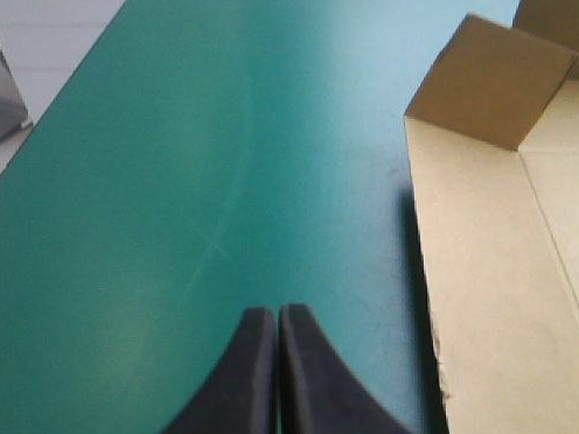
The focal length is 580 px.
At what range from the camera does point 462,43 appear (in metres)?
0.38

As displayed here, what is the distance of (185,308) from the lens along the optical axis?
373 mm

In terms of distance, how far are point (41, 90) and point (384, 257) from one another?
154.0 centimetres

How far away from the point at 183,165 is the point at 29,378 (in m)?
0.20

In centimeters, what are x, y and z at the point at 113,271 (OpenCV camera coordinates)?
(-12.2, 3.8, 39.8)

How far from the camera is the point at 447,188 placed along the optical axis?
1.268 feet

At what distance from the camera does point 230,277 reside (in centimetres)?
39.0

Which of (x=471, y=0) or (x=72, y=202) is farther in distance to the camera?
(x=471, y=0)

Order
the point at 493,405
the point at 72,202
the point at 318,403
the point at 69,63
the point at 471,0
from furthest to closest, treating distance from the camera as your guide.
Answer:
the point at 69,63
the point at 471,0
the point at 72,202
the point at 493,405
the point at 318,403

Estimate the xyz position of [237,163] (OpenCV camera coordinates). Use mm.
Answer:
(-43, -44, 475)

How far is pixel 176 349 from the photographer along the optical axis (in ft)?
1.16

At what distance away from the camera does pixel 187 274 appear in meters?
0.39

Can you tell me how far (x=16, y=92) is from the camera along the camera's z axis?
2.22 meters

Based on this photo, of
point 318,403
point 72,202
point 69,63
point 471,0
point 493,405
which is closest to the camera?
point 318,403

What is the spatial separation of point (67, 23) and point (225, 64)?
1078 millimetres

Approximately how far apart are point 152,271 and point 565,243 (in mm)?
277

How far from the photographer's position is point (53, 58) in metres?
1.57

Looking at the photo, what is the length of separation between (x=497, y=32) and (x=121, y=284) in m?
0.29

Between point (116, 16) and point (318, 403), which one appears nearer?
point (318, 403)

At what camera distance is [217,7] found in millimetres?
687

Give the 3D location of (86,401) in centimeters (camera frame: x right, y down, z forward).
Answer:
(-11.5, 10.5, 33.1)

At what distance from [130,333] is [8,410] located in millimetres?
77

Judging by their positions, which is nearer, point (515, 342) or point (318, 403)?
point (318, 403)
